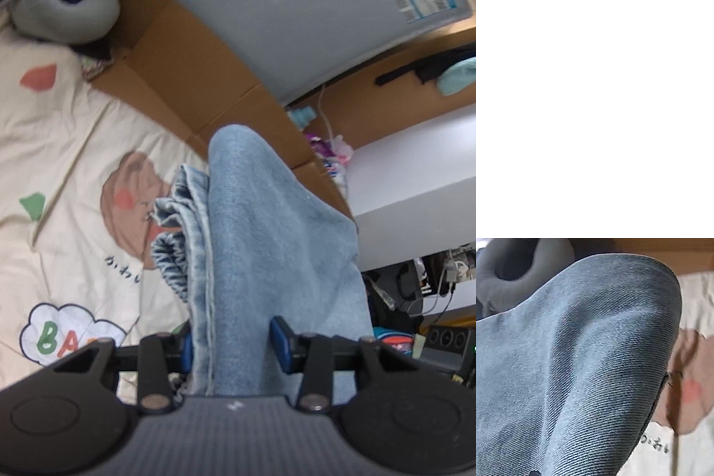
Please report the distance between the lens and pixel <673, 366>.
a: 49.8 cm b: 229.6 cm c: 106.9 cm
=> a
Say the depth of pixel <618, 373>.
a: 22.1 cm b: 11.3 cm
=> b
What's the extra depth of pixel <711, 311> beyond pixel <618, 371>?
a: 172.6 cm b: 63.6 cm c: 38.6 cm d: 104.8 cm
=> c
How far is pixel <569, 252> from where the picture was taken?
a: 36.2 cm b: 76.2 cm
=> b
